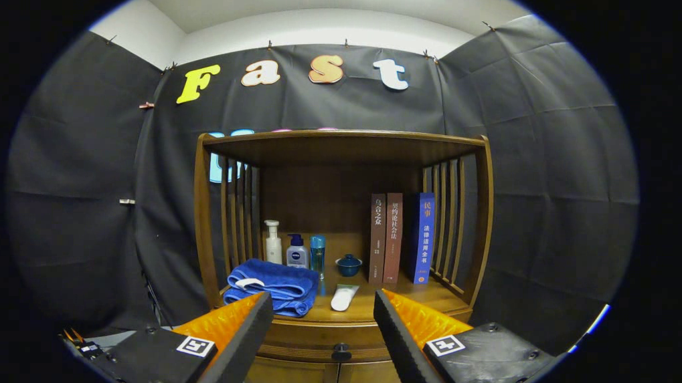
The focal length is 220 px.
**How far is the shut drawer @ (x=319, y=341) away from the folded blue towel @ (x=274, y=286), in m? Roughly is fine.**
About 0.16 m

**How far is the wooden cabinet @ (x=341, y=237) away from the spot at pixel (x=482, y=230), in m? Roughly is fine.**
About 0.44 m

**How far is the spot at pixel (x=488, y=130) away from the spot at pixel (x=318, y=244), in m? Roughly is fine.**
About 1.01 m

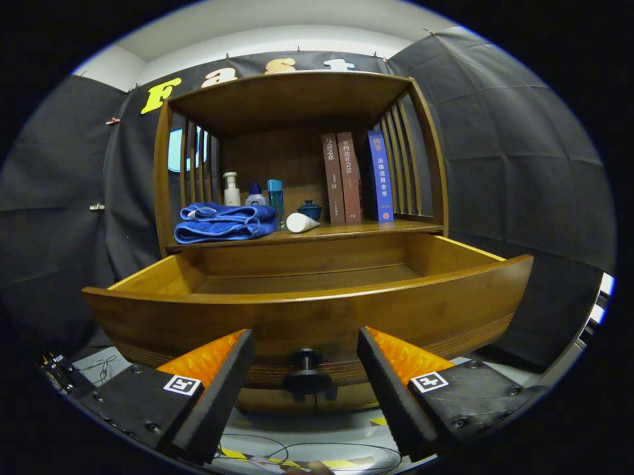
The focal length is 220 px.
**How far is the spot at pixel (x=162, y=196) away from the white tube @ (x=300, y=223), in m? Roughly is fine.**
About 0.28 m

**How far is the spot at pixel (x=131, y=261) away from the countertop @ (x=400, y=228), in m? Roughly is fine.**
About 1.39 m

**How far is the spot at pixel (x=140, y=148) away from the spot at pixel (x=298, y=276), in m? Roughly is fine.**
About 1.30 m

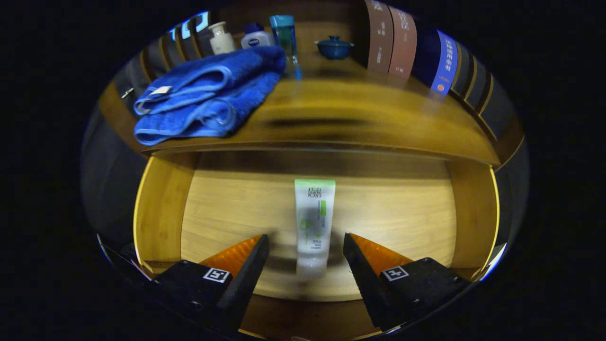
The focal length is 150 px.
**How far is the folded blue towel @ (x=208, y=97) away from the spot at pixel (x=408, y=205), in m? Roughly is fine.**
About 0.29 m

**How far is the countertop @ (x=360, y=118) away from the spot at pixel (x=269, y=113), in m? Roughly is fine.**
About 0.08 m

**How far is the spot at pixel (x=399, y=85) away from the spot at pixel (x=237, y=263), in m? Roughly is fine.**
About 0.29 m

